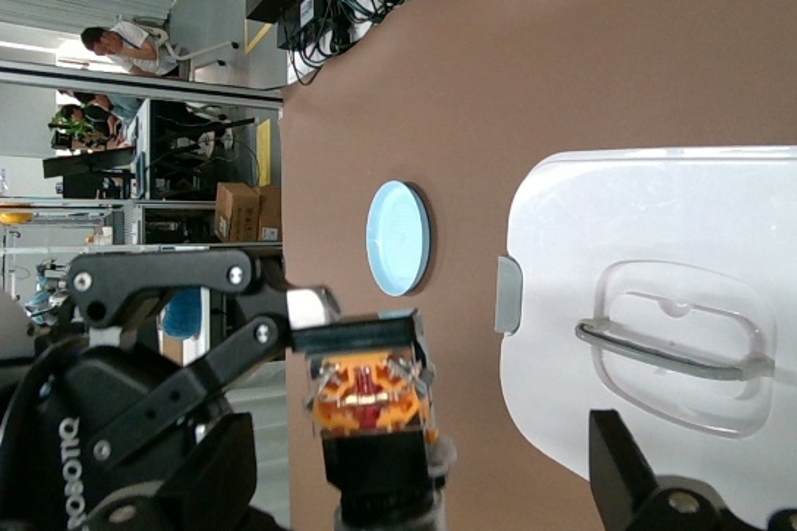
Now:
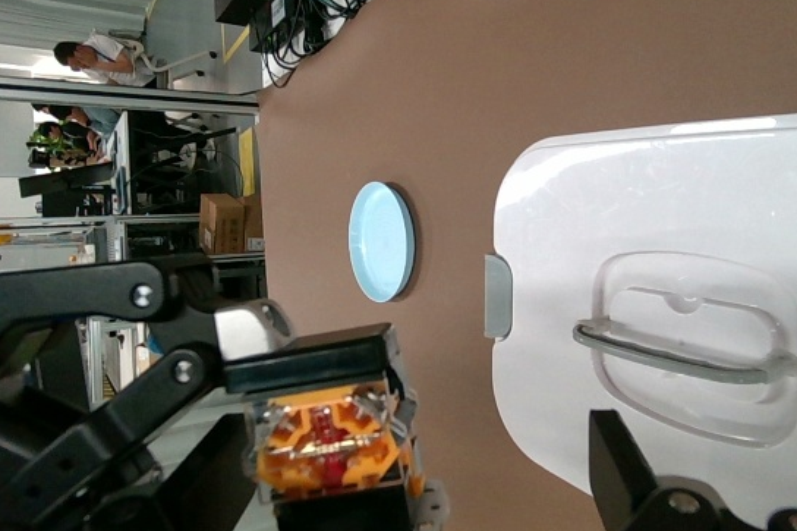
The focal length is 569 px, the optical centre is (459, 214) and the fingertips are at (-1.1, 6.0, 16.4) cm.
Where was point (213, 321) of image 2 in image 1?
[284, 298]
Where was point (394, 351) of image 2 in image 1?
[420, 330]
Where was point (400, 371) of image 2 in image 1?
[424, 346]
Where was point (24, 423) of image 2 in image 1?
[139, 366]
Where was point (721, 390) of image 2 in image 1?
[704, 386]
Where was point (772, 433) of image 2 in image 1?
[746, 425]
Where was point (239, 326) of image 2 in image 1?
[304, 302]
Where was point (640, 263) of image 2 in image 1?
[639, 270]
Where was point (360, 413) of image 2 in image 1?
[392, 374]
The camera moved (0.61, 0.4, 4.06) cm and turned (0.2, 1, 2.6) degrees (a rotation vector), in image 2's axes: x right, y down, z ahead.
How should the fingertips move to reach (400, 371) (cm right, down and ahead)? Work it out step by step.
Match in image 1: (424, 346)
Lens distortion: small
Corrected for the turn = (424, 346) rotated by (-0.2, -1, -2.6) degrees = (420, 350)
Disparity in y = 350 − 371 = -21 px
Pixels from centre = 350 − 214 = 136 px
Depth = (focal length × move down − pixels from centre × move ahead) / disparity = (569 × 0.4 − 136 × 4.06) / (-21) = (227.6 − 552.16) / (-21) = -324.56 / (-21) = 15.5 cm
Right of the camera = (x − centre x) × depth / focal length = (400 − 459) × 15.5 / 569 = -1.6 cm
Down from the camera = (y − centre y) × depth / focal length = (371 − 214) × 15.5 / 569 = 4.3 cm
Offset = (right, down, depth) − fingertips = (-1.6, 4.3, 15.5) − (-1.1, 6.0, 16.4) = (-0.5, -1.7, -0.9) cm
Would closing now pinch that exact spot? no
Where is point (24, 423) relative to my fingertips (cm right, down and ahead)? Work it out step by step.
Match in image 1: (139, 366)
Lens distortion: small
Corrected for the turn = (139, 366) rotated by (-0.2, -1, -2.6) degrees = (133, 384)
Disparity in x = 133 − 24 = 109 px
Pixels from centre = 133 − 459 = -326 px
Depth = (focal length × move right − pixels from centre × move ahead) / disparity = (569 × 0.61 − (-326) × 4.06) / 109 = (347.09 − (-1323.56)) / 109 = 1670.65 / 109 = 15.3 cm
Right of the camera = (x − centre x) × depth / focal length = (24 − 459) × 15.3 / 569 = -11.7 cm
Down from the camera = (y − centre y) × depth / focal length = (423 − 214) × 15.3 / 569 = 5.6 cm
Offset = (right, down, depth) − fingertips = (-11.7, 5.6, 15.3) − (-1.1, 6.0, 16.4) = (-10.6, -0.4, -1.1) cm
Would closing now pinch that exact spot? no
